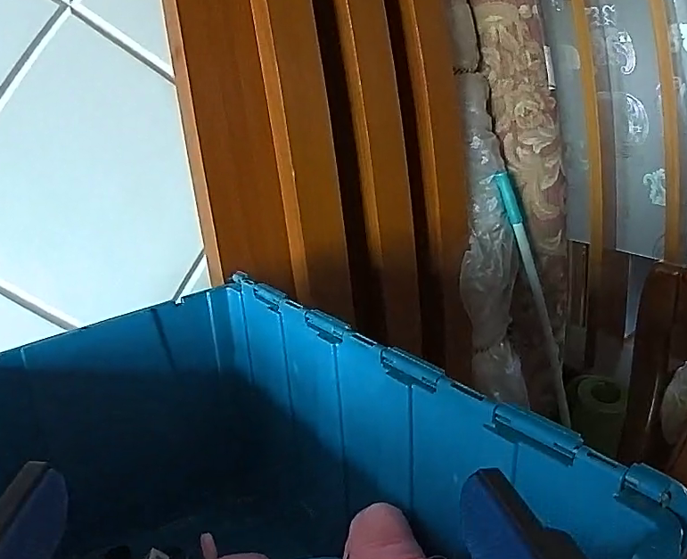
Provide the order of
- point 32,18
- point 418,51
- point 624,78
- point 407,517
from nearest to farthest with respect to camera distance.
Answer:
point 407,517 < point 32,18 < point 418,51 < point 624,78

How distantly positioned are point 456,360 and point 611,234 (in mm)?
573

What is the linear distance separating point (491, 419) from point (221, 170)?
0.580 metres

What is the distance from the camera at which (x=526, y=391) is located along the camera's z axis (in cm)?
120.6

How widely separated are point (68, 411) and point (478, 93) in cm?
94.7

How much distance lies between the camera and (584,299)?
1.338 meters

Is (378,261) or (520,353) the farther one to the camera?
(520,353)

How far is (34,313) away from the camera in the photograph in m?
0.751

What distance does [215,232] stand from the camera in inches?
31.21

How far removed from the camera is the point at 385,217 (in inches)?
36.41

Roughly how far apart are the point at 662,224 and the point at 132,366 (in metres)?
1.206

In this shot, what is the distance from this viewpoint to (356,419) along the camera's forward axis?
0.463 metres

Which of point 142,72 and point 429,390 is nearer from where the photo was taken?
point 429,390

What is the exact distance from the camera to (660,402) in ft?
3.055

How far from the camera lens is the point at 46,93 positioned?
703mm

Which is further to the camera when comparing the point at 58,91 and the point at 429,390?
the point at 58,91

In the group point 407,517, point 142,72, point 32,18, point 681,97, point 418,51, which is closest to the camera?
point 407,517

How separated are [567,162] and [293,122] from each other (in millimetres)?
798

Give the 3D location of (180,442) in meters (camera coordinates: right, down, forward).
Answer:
(-0.202, 0.205, 0.647)

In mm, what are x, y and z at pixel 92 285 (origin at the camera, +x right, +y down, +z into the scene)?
(-393, 6, 800)

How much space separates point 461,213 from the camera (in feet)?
3.415

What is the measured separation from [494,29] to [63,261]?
94.1 cm

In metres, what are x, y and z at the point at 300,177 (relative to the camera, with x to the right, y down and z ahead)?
(-0.062, -0.153, 0.815)
